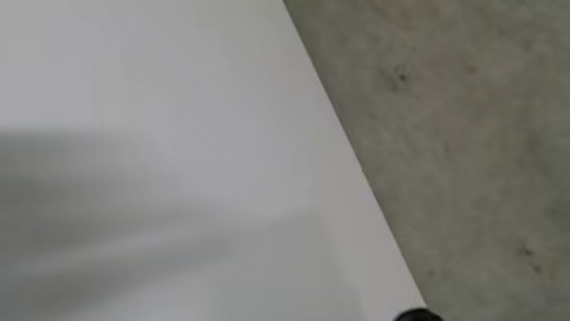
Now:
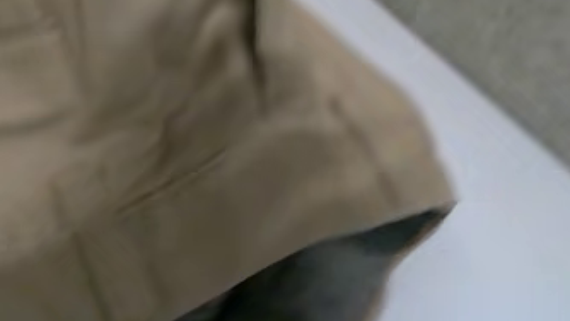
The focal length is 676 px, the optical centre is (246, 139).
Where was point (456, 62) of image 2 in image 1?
[299, 24]
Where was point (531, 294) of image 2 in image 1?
[262, 166]
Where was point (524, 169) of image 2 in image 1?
[309, 112]
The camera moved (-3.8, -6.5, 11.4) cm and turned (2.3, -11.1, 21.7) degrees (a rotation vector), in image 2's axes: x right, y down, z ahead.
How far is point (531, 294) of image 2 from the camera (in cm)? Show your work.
In image 1: (262, 166)
Lens distortion: small
Corrected for the turn = (262, 166) rotated by (-2.3, 11.1, -21.7) degrees = (407, 161)
Shift in y = 161 - 294 = -133 px
Pixels from centre = 161 - 139 = 22 px
Depth = (focal length · move down - pixels from centre · move ahead) / shift = (676 · (-6.5) - 22 · 11.4) / (-133) = (-4394 - 250.8) / (-133) = -4644.8 / (-133) = 34.9 cm
